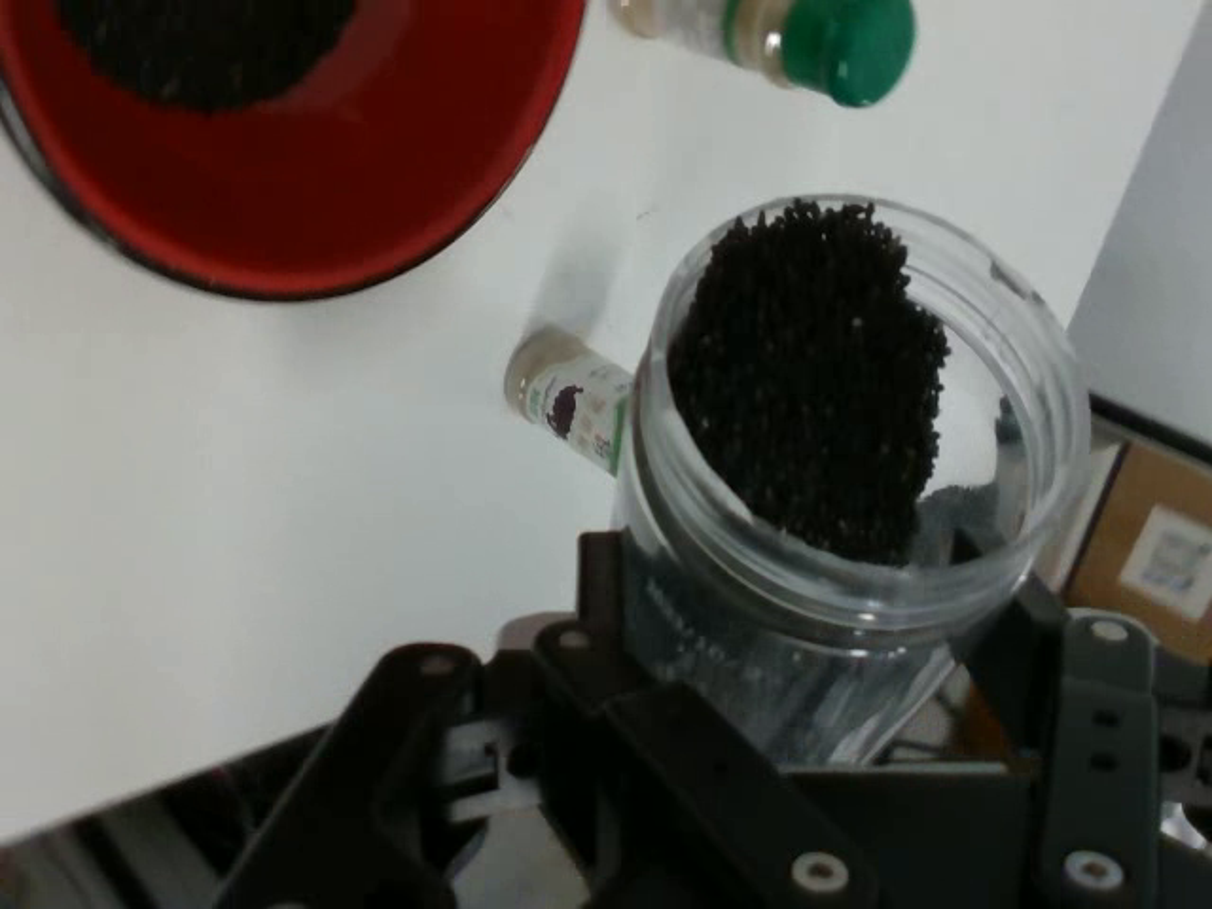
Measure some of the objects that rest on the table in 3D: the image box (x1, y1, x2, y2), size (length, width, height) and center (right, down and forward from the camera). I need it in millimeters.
spice bottle: [506, 328, 633, 475], [36, 11, 57], [-14, -25, 426] mm

